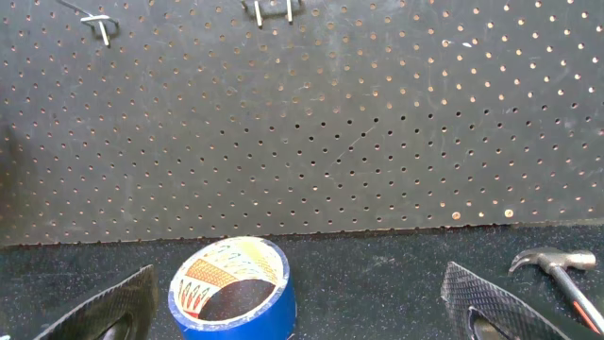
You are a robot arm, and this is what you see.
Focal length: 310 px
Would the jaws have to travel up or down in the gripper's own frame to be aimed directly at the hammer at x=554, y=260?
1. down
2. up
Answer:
1
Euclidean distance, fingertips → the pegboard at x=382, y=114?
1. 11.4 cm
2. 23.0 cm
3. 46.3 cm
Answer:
2
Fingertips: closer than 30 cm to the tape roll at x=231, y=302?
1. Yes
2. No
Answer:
1
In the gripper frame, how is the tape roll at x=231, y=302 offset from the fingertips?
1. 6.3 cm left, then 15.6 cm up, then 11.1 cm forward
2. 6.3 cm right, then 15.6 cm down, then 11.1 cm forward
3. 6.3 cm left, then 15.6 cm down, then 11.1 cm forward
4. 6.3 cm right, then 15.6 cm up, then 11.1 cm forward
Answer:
3
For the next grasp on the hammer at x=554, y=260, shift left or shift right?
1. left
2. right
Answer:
2
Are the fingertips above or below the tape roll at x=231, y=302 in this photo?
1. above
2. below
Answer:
1
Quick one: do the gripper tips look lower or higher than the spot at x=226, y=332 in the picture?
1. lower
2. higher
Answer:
2
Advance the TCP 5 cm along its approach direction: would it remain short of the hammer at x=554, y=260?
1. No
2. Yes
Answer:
2
